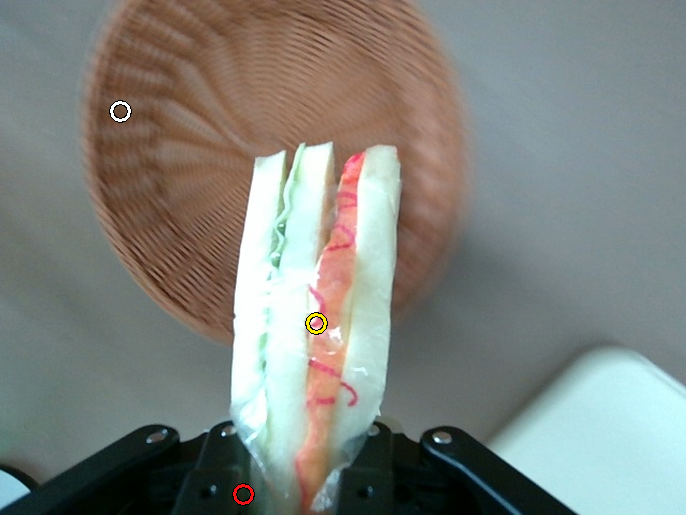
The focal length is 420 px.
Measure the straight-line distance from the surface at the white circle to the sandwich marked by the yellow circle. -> 31.1 centimeters
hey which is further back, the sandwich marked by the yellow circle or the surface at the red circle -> The sandwich marked by the yellow circle
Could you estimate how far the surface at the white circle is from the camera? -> 33.0 centimeters
